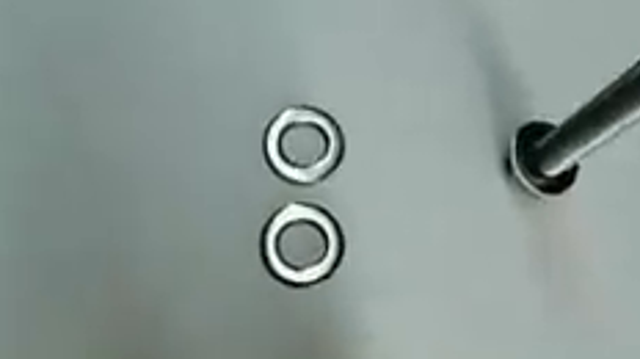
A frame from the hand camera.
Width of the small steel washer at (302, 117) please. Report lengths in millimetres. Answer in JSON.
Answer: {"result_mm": 19}
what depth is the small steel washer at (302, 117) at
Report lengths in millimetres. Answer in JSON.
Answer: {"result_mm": 144}
